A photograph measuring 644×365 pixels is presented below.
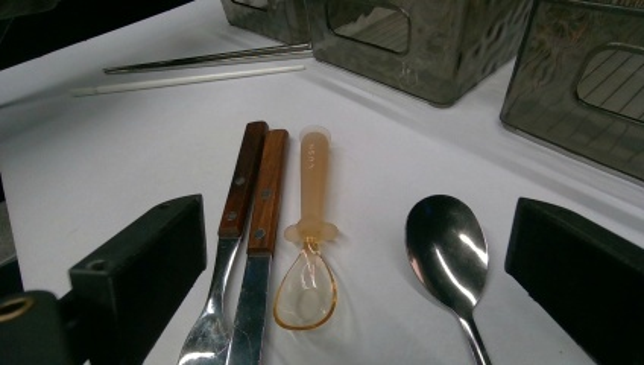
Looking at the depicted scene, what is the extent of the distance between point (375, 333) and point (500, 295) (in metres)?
0.054

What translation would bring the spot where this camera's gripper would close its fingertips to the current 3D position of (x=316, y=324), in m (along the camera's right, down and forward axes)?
(-0.011, 0.047, 0.012)

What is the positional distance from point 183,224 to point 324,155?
0.126 meters

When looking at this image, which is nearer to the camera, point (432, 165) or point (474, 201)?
point (474, 201)

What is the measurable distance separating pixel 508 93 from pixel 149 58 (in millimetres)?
377

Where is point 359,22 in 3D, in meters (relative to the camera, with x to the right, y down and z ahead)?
(0.028, -0.120, 0.246)

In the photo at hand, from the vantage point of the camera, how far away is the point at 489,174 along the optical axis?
0.183 m

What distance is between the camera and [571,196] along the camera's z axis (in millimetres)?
163

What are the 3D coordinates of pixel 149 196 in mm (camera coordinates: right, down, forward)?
(-113, 10, 216)

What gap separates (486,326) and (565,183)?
93 mm

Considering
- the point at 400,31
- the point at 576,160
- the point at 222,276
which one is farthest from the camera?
the point at 400,31

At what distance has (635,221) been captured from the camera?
148mm

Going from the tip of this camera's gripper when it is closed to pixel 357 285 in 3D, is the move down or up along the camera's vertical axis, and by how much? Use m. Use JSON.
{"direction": "down", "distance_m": 0.040}

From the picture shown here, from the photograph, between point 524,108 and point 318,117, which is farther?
point 318,117

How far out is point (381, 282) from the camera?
14.8 centimetres

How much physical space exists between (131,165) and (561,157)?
11.12 inches

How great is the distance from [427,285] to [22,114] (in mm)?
417

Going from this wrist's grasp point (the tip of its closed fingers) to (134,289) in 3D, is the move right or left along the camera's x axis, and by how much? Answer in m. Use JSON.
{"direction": "left", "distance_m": 0.046}

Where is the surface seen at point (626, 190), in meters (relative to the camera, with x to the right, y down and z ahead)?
(0.149, 0.004, 0.160)

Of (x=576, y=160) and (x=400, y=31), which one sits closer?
(x=576, y=160)

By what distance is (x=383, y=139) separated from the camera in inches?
8.59

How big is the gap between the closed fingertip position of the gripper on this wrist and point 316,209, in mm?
62

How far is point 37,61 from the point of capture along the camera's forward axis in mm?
446

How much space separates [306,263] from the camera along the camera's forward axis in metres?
0.155

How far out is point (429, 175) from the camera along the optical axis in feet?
0.620

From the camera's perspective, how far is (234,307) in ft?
0.492

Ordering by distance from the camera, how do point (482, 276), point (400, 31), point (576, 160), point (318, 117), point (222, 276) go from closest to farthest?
point (482, 276), point (222, 276), point (576, 160), point (400, 31), point (318, 117)
